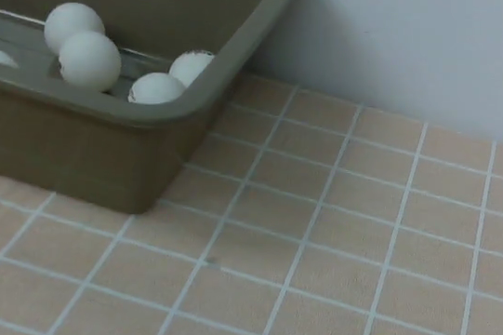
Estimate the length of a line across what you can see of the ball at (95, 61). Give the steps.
True size ≈ 3.9 cm
Opposite edges: (60, 53), (121, 67)
Size in the image = √((121 - 60)² + (67 - 53)²) = 63 px
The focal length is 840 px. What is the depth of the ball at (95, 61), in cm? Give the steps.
Distance = focal length × true size / size in the image = 840 × 3.9 / 63 = 52.0 cm
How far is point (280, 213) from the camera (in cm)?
49.3
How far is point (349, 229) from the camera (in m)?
0.49
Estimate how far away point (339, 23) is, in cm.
57.7
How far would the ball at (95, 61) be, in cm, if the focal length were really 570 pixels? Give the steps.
Distance = focal length × true size / size in the image = 570 × 3.9 / 63 = 35.3 cm
